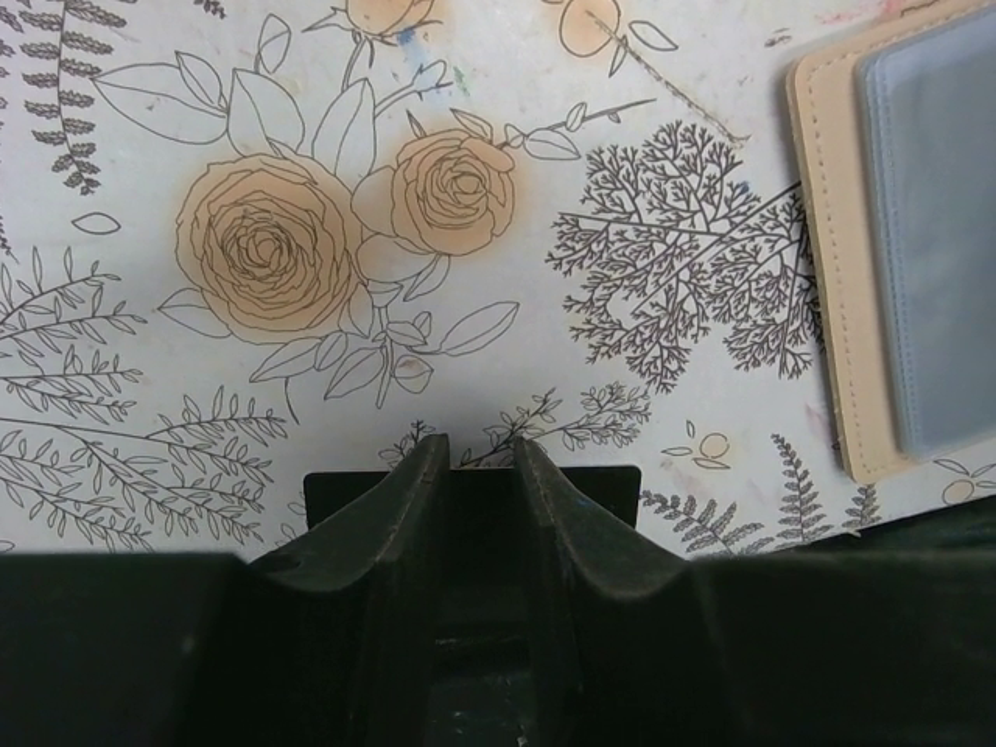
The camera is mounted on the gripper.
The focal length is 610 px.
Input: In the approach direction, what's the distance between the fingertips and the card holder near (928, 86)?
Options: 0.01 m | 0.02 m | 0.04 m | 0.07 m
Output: 0.04 m
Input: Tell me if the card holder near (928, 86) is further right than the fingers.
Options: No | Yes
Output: Yes
